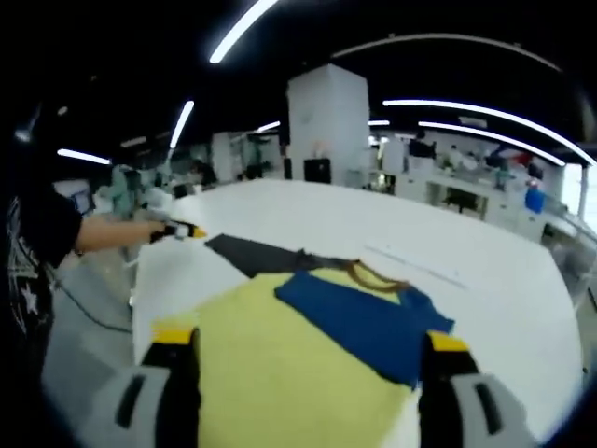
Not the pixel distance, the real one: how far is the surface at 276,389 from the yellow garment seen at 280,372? Around 0.025 metres.
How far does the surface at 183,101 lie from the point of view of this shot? Around 2.838 metres.
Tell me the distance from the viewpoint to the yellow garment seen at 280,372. Around 0.206 metres.
